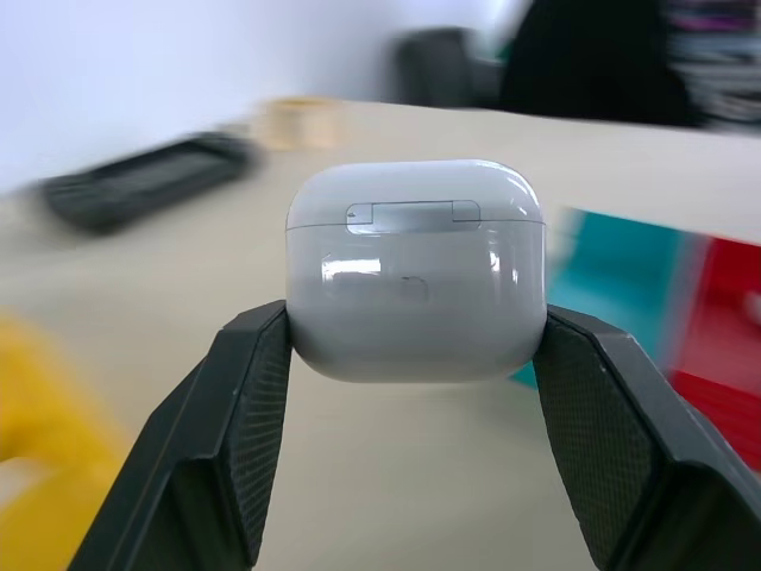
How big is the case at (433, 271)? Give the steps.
True span ≈ 5.1 cm
Endpoints: (286, 274), (544, 270)
Apparent span = √((544 − 286)² + (274 − 270)²) = 258 px
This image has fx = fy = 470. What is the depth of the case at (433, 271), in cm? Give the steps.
Distance = focal length × true span ÷ apparent span = 470 × 5.1 ÷ 258 = 9.3 cm
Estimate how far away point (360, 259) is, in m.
0.090
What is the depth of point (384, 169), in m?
0.094
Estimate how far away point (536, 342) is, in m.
0.092
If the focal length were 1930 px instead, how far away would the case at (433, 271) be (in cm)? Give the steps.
Distance = focal length × true span ÷ apparent span = 1930 × 5.1 ÷ 258 = 38.2 cm
